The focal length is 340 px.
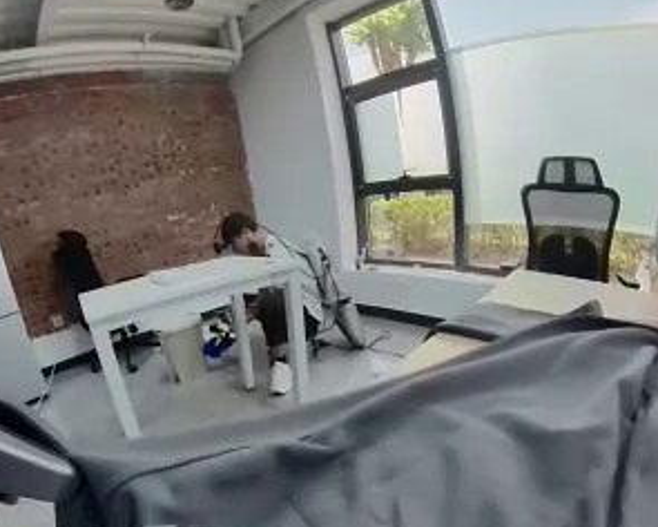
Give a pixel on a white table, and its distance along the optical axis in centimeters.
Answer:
(201, 295), 104.8 centimeters

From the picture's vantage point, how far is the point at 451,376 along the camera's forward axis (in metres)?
0.332

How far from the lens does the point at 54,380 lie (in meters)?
1.864

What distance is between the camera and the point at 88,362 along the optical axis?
2176mm

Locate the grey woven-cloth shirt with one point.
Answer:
(534, 463)

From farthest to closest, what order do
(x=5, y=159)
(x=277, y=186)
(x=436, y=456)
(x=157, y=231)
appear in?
1. (x=277, y=186)
2. (x=157, y=231)
3. (x=5, y=159)
4. (x=436, y=456)

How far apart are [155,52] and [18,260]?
6.849ft

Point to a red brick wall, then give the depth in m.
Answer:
[85, 161], 2.387 m

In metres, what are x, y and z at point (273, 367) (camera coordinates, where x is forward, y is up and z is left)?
(1.782, -0.560, 0.286)

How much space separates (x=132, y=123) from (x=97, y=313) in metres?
2.582

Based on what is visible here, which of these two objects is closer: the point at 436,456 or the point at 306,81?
the point at 436,456

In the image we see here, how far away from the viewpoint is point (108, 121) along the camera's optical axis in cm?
254.3

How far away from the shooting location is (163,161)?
2939mm

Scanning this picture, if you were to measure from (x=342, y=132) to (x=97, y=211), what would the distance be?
2.214 m

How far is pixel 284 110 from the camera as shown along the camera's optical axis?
3.217 meters

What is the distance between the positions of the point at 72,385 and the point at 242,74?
11.079 feet

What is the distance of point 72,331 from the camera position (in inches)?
84.87

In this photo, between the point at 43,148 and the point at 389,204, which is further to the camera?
the point at 389,204

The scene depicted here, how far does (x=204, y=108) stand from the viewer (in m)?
3.272

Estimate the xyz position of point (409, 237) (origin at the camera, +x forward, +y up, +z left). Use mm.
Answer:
(3086, 225, -681)
